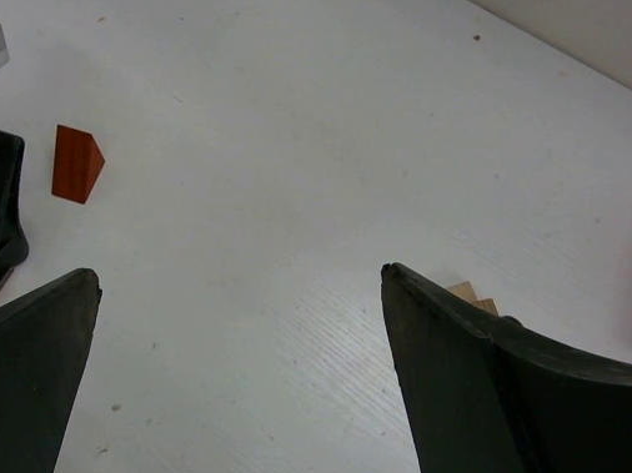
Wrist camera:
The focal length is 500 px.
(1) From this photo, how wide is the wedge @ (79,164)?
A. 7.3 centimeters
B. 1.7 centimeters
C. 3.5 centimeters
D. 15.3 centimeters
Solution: C
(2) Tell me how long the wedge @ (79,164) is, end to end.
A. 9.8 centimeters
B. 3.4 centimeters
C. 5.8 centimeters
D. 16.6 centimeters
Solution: C
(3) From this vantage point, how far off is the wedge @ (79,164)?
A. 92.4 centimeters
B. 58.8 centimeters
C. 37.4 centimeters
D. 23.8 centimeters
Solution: C
